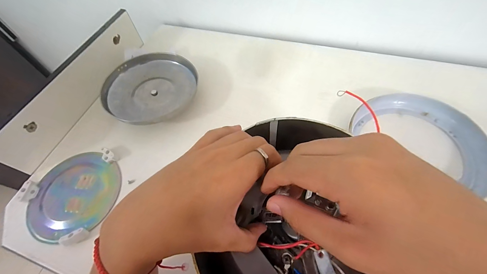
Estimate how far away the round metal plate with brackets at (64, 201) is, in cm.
38.4
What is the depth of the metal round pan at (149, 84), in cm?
46.0
